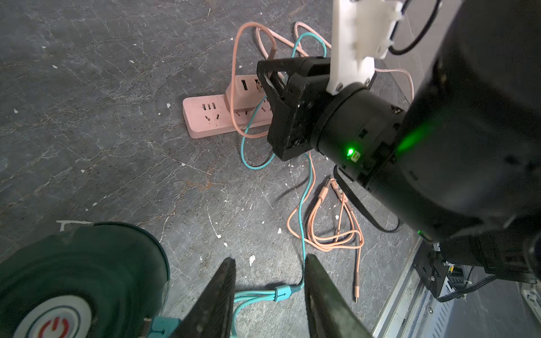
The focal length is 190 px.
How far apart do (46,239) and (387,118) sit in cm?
20.2

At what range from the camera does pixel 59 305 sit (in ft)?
0.289

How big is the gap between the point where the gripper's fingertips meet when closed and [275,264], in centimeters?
17.5

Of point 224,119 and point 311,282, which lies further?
point 224,119

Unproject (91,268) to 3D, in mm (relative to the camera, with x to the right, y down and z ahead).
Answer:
(-91, 51, 97)

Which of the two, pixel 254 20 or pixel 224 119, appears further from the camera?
pixel 254 20

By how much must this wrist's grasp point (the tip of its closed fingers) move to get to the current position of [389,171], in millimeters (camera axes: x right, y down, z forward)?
(74, -45, 22)

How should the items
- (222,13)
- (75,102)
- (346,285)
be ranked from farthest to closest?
(222,13) → (346,285) → (75,102)

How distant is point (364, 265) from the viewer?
0.316 m

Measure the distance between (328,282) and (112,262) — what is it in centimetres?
11.2

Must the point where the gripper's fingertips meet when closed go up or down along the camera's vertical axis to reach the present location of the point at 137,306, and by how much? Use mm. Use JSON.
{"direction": "down", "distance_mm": 23}

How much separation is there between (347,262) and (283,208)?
0.449 feet

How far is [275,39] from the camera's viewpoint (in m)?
0.385

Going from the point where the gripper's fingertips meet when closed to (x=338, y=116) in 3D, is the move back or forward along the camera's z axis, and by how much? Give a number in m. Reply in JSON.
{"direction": "forward", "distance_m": 0.042}

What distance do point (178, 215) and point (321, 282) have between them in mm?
193

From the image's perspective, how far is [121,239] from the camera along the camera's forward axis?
120 millimetres

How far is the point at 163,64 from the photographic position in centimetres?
26.5

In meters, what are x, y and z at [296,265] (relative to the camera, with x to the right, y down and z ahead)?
(0.037, 0.136, 0.264)

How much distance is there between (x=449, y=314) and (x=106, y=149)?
627 millimetres

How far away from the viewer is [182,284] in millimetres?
202

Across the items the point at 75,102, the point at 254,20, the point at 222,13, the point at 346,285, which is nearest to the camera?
the point at 75,102

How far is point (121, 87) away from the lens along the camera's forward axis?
0.232 m

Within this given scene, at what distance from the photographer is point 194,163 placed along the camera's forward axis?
24.4cm

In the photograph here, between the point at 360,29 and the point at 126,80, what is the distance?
265 mm

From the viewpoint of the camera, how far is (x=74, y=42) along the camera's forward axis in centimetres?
22.4

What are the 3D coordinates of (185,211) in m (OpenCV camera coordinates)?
(-0.099, 0.055, 0.223)
